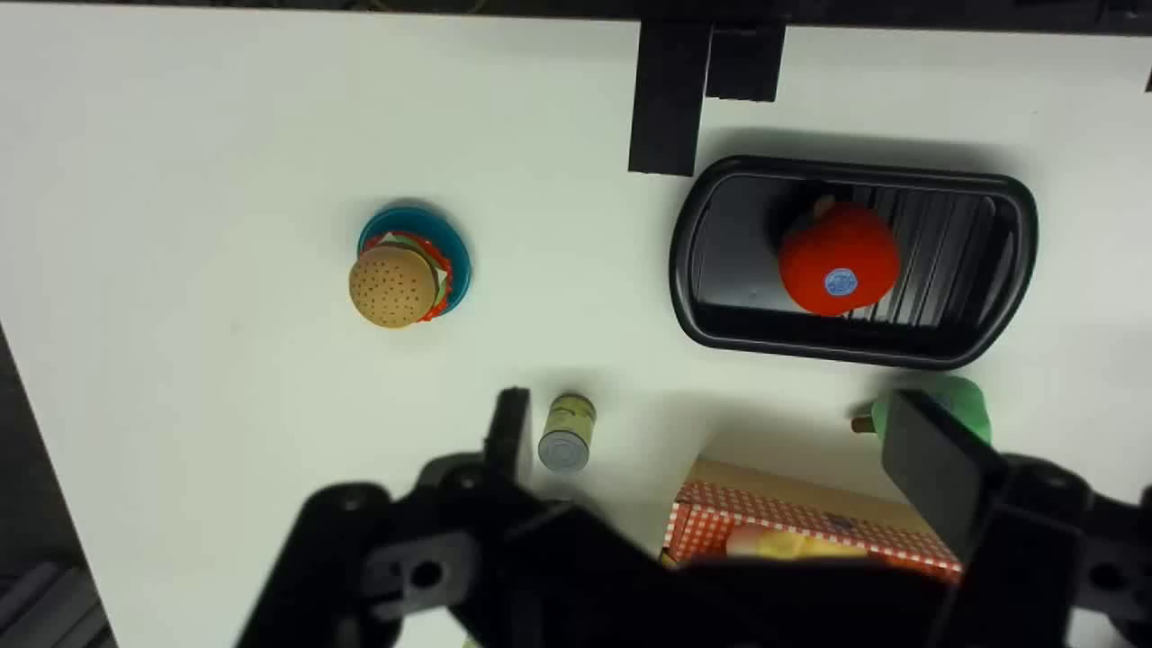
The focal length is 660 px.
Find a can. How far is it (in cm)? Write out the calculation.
Position in the image: (565, 442)
Edges: (559, 472), (574, 393)
Size in the image = √((574 − 559)² + (472 − 393)²) = 80 px
Physical size ≈ 7.2 cm
Distance from the camera = focal length × physical size / size in the image = 660 × 7.2 / 80 = 59.4 cm
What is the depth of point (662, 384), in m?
0.586
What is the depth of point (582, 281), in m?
0.555
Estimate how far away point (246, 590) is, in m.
0.764
